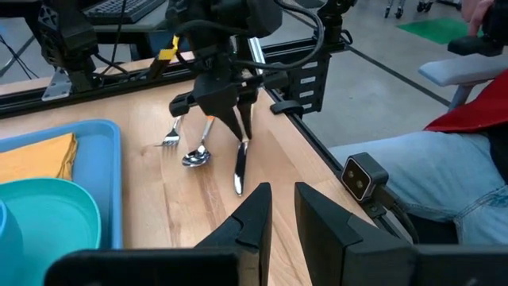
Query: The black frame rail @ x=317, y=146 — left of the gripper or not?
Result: no
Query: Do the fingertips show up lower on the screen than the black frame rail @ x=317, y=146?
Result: yes
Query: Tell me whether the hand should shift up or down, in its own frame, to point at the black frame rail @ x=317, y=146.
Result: down
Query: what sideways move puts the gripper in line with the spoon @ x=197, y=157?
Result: left: 10.0 cm
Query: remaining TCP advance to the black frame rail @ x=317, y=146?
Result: 28.5 cm
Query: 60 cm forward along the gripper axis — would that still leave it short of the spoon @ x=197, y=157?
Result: no
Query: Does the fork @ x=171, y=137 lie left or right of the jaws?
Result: left
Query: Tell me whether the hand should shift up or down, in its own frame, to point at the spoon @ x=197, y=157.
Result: down
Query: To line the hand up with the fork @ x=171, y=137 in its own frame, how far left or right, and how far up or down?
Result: left: 15.4 cm and down: 8.0 cm
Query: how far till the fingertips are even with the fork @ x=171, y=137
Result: 31.7 cm
